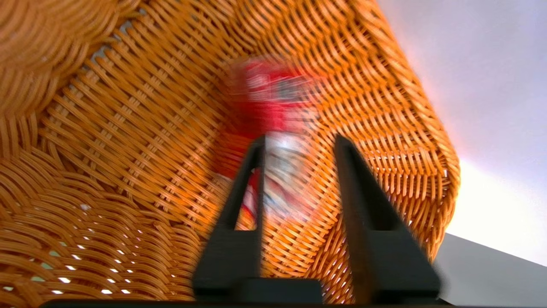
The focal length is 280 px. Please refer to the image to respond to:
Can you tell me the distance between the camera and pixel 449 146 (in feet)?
0.709

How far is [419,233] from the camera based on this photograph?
0.739 ft

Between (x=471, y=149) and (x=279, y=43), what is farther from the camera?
(x=471, y=149)

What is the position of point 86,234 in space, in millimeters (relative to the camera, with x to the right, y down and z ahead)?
(-84, 35, 122)

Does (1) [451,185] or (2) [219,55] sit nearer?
(2) [219,55]

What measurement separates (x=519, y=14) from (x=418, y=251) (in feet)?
0.446

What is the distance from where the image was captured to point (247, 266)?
68 mm

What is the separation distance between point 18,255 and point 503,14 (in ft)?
0.749

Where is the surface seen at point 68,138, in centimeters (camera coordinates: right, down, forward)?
(-10.6, -0.9, 14.1)

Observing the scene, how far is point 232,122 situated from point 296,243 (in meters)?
0.125

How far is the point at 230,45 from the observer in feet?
0.601

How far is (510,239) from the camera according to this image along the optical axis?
1.087 ft

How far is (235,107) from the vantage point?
0.173m

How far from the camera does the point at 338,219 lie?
0.869ft

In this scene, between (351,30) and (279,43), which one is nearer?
(351,30)

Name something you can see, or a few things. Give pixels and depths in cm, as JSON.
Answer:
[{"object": "red packet", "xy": [269, 98], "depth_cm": 16.2}]

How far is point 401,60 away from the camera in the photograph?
16.4 centimetres

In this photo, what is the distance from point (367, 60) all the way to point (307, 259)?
0.578ft
